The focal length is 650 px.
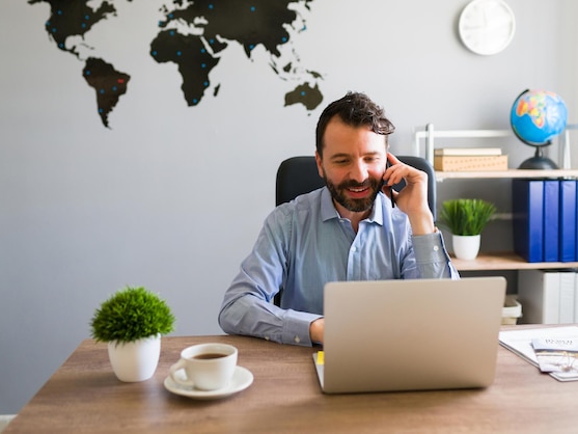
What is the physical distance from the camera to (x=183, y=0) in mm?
2604

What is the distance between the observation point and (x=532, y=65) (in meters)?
2.73

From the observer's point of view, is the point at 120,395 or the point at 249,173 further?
the point at 249,173

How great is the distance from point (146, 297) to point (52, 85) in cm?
179

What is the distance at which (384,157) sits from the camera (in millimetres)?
1647

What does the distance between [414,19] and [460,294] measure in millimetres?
1928

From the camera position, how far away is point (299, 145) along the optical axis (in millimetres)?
2707

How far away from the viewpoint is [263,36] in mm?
2647

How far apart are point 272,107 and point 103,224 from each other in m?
0.86

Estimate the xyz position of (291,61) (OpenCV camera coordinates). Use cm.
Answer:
(1, -64, 266)

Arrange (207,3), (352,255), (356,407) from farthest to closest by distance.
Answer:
(207,3) > (352,255) > (356,407)

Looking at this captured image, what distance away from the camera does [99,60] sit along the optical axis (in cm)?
263

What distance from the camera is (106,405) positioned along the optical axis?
104 cm

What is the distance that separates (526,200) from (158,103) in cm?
152

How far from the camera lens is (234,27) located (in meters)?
2.64

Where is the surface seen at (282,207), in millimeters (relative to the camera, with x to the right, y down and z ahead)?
(-16, -26, 1704)

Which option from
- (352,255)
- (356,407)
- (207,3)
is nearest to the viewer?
(356,407)

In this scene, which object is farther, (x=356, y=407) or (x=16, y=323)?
(x=16, y=323)

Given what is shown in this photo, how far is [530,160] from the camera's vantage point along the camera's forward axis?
2565mm

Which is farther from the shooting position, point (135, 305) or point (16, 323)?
point (16, 323)

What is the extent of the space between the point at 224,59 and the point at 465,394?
1918 mm

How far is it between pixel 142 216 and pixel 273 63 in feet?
2.73

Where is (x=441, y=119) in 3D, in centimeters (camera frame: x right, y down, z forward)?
(64, -41, 272)
